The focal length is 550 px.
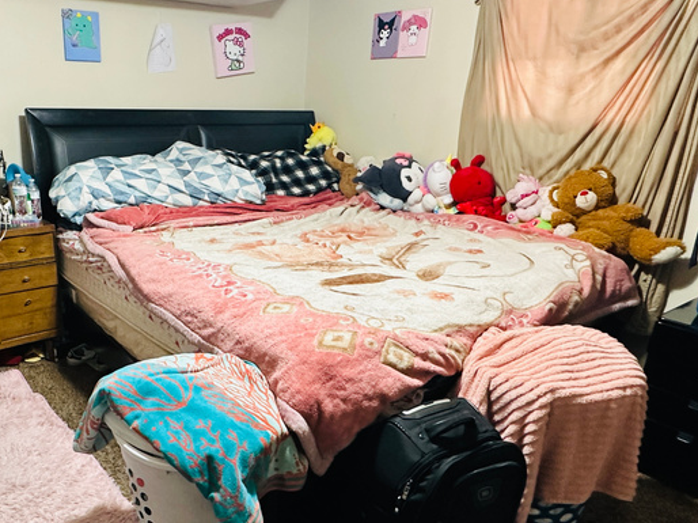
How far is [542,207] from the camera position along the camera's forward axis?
3.25 metres

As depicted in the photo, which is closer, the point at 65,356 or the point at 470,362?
the point at 470,362

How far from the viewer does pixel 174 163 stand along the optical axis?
10.9ft

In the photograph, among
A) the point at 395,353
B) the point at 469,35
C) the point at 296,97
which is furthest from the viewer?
the point at 296,97

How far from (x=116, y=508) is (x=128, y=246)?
1.15 m

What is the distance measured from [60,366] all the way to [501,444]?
232 cm

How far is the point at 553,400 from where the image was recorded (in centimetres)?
163

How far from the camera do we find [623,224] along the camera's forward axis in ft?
9.79

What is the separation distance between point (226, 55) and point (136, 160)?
4.05ft

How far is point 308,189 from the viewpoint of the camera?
12.6 feet

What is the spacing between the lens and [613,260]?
8.90ft

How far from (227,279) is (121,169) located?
4.75 ft

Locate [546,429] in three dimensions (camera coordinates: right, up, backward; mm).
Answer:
(515, -471, -1659)

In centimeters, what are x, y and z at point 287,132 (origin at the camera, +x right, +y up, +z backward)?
(-51, 96, -422)

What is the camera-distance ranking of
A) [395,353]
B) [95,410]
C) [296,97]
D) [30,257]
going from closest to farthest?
[95,410]
[395,353]
[30,257]
[296,97]

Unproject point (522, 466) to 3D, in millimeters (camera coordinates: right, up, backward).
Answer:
(428, -544, -1560)

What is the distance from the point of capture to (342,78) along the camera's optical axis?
4.28m

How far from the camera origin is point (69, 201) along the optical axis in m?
2.75

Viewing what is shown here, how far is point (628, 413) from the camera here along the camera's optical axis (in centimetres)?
173

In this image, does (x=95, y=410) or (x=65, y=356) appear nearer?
(x=95, y=410)

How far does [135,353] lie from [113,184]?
1.14m

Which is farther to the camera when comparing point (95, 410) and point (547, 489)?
point (547, 489)

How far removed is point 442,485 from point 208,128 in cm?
303
